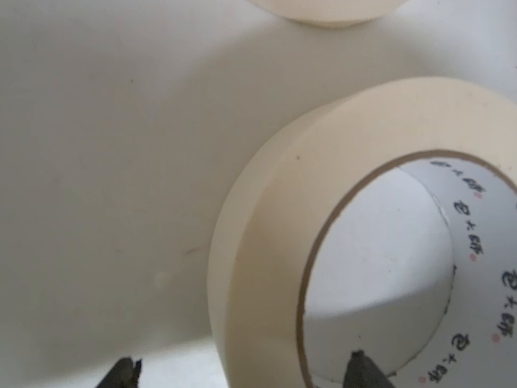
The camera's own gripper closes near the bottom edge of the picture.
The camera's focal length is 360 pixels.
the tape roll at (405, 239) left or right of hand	right
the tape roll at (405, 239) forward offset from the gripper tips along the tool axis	48 millimeters
